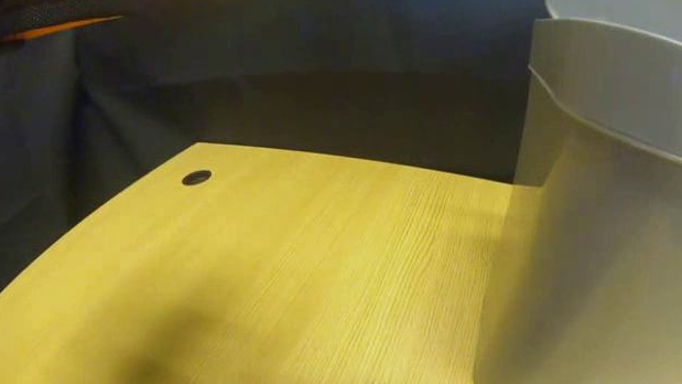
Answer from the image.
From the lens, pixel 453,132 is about 19.4 inches away.
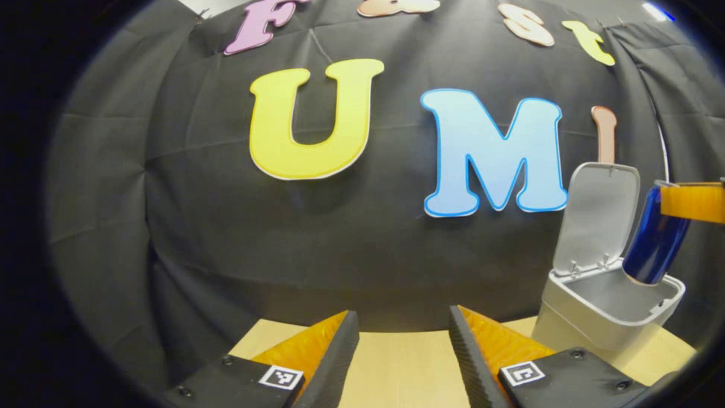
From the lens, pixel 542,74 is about 17.1 inches away.
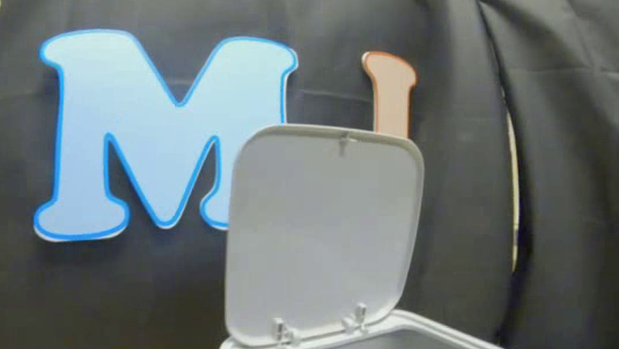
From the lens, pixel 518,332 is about 29.8 inches away.
